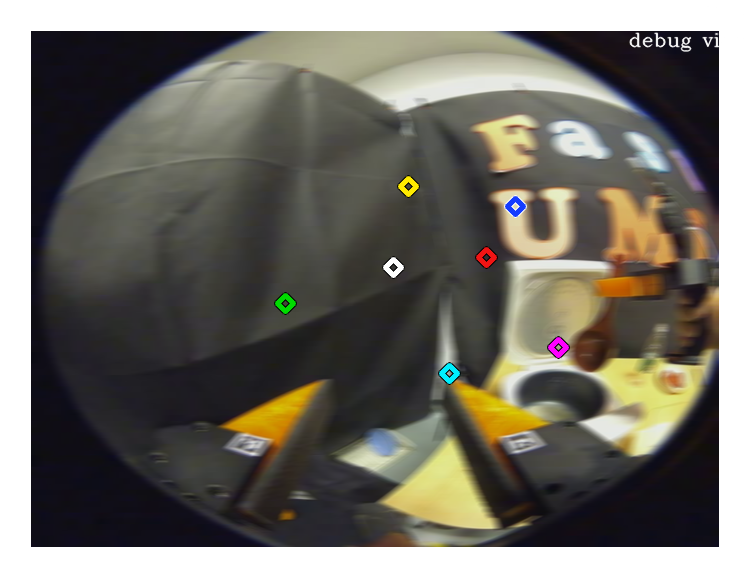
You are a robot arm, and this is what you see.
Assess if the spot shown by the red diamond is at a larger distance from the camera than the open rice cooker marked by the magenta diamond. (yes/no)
yes
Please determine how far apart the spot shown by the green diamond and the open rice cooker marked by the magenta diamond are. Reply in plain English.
roughly 23 inches
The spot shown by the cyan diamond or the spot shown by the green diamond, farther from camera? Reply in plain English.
the spot shown by the cyan diamond
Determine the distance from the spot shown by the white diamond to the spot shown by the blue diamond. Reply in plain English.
Straight line: 23 inches.
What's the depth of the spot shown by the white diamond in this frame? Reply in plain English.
30 inches, roughly.
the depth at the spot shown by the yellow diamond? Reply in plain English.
About 34 inches from the camera.
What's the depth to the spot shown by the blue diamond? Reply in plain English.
The depth is 29 inches.
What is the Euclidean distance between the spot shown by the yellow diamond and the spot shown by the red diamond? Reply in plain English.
About 20 inches apart.
